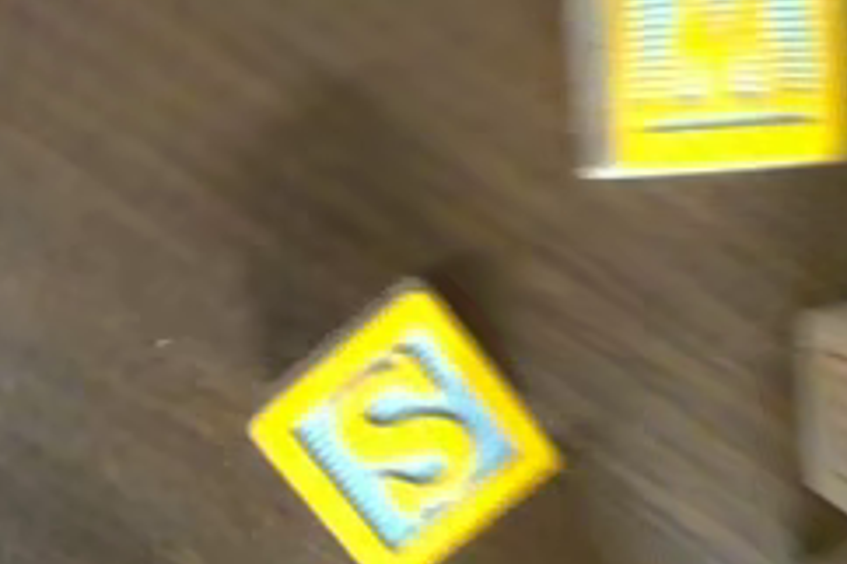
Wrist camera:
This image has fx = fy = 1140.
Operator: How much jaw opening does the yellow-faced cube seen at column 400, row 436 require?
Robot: About 30 mm.
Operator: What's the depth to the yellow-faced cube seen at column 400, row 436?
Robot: It's about 151 mm away.
